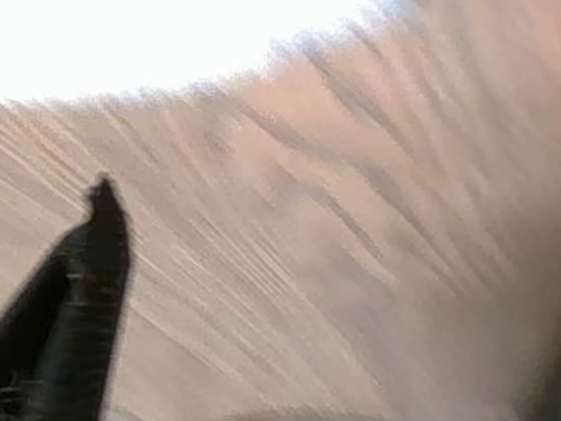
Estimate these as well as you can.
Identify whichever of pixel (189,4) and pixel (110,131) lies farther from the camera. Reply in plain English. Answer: Of pixel (189,4) and pixel (110,131), the one sitting further away is pixel (110,131).
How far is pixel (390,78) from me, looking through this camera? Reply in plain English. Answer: The estimated depth of pixel (390,78) from the camera is 366 mm.
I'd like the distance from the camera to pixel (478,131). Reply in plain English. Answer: From the viewpoint of this photo, pixel (478,131) is 401 mm away.
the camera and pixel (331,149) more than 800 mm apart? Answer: no
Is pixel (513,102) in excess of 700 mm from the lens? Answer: no
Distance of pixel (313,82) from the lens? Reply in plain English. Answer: The range from the camera to pixel (313,82) is 367 mm.
